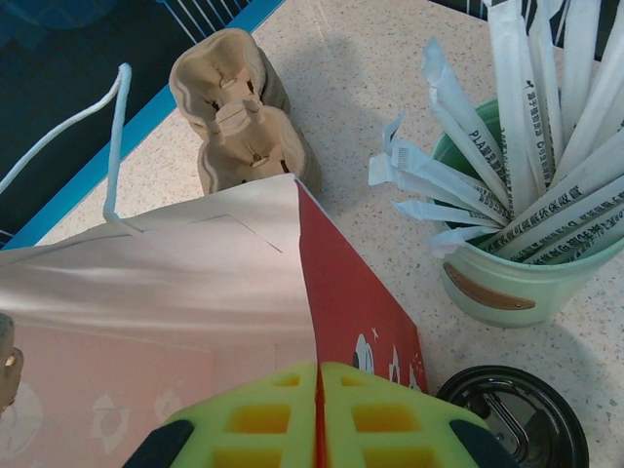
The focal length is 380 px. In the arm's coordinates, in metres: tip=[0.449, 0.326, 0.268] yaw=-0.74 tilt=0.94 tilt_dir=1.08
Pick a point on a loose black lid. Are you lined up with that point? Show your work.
Loose black lid: pixel (512, 419)
Spot straight below the gripper: (418, 405)
Offset right in the picture: about 0.063 m
Offset up in the picture: about -0.011 m
Picture right, in the arm's axes = (cos(yaw), sin(yaw)) = (cos(-0.74), sin(-0.74)) = (0.738, -0.674)
Picture up, in the arm's axes = (-sin(yaw), cos(yaw)) = (0.674, 0.738)
Move = offset right * picture right + offset up * picture up = 0.063 * (0.738, -0.674) + (-0.011) * (0.674, 0.738) = (0.039, -0.051) m
Target = tip + move = (0.449, 0.326) + (0.039, -0.051) = (0.488, 0.275) m
Distance to move = sqrt(0.039^2 + (-0.051)^2) = 0.064 m
Lined up (within 0.02 m)? 0.064 >= 0.02, so no
